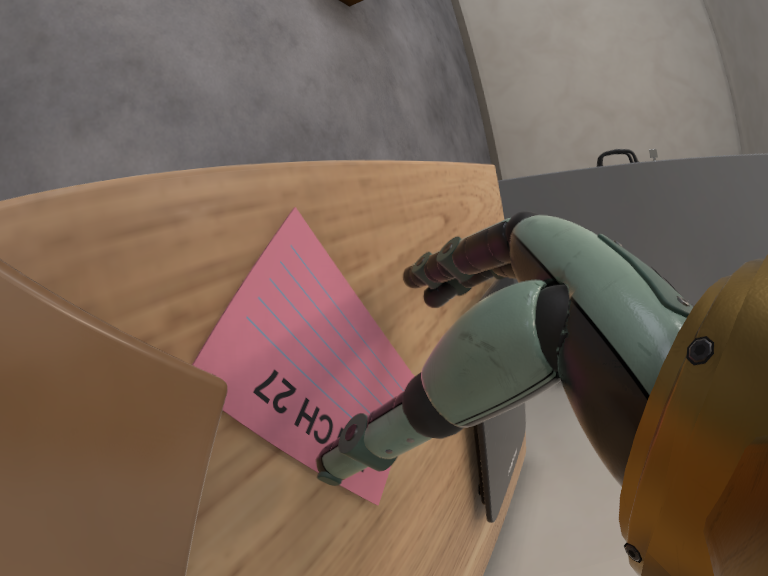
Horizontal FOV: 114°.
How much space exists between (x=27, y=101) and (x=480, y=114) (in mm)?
4145

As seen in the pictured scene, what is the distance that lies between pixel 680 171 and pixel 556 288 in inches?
27.47

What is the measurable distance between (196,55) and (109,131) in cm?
40.4

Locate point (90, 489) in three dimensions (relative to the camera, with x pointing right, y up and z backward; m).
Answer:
(-0.039, -0.027, -0.036)

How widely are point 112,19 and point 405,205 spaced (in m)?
1.098

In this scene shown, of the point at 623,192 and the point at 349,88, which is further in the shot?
the point at 349,88

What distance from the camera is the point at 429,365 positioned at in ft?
0.299

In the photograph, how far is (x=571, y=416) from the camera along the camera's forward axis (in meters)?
0.631

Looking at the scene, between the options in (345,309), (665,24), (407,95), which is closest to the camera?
(345,309)

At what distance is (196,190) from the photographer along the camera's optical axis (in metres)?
0.106

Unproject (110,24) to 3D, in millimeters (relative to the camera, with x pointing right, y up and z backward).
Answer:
(-729, 702, -676)

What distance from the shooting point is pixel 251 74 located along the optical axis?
45.01 inches

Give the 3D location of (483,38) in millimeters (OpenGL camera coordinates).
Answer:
(1117, 2801, -3622)

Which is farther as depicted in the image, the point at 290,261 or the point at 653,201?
the point at 653,201

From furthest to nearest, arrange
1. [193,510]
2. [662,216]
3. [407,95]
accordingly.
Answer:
[407,95], [662,216], [193,510]

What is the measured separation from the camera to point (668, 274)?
58.6cm

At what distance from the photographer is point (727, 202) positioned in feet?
1.615

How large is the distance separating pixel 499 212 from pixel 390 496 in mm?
361

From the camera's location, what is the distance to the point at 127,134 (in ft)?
2.538

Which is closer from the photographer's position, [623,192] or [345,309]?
[345,309]

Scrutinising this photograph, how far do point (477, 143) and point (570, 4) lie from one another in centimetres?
201.5

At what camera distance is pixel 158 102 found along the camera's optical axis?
84.5cm

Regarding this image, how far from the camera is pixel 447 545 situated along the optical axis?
25.8 centimetres
